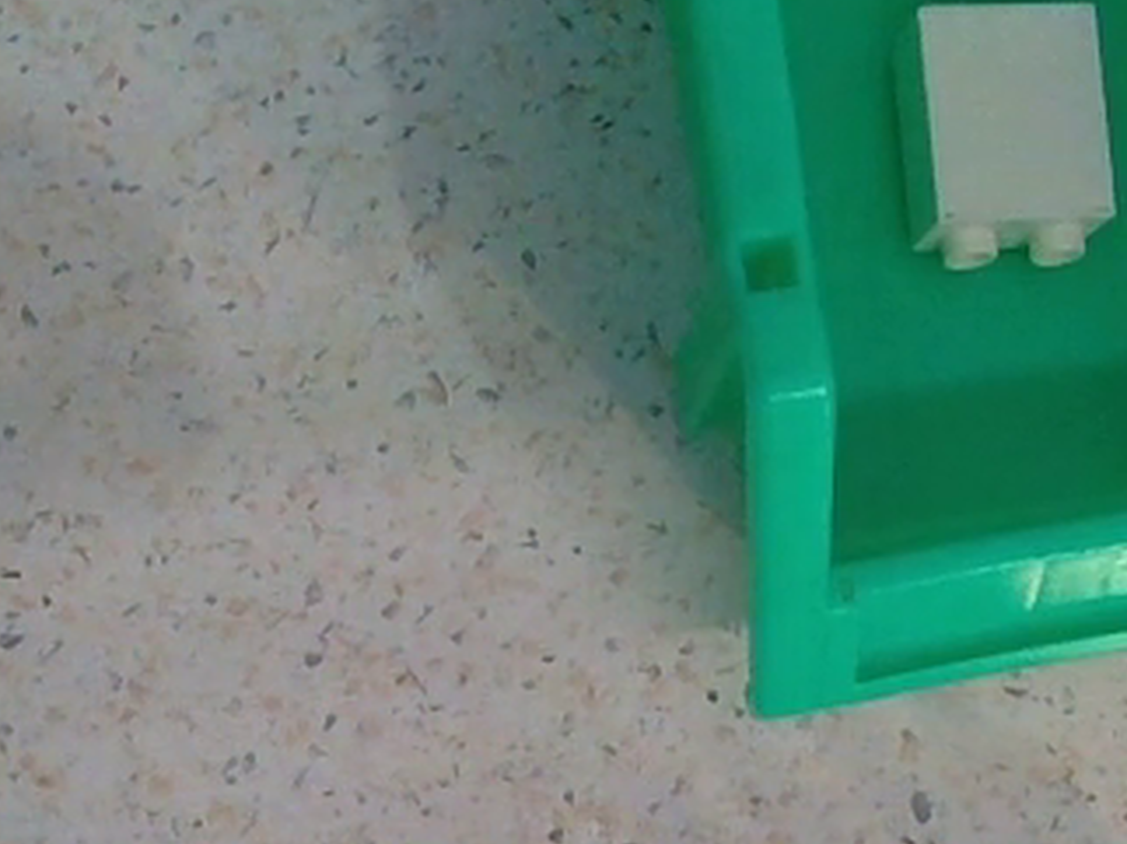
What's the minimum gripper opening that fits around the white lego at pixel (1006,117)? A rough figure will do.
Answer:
0.03 meters
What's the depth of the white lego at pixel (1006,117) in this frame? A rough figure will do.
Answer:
0.23 meters
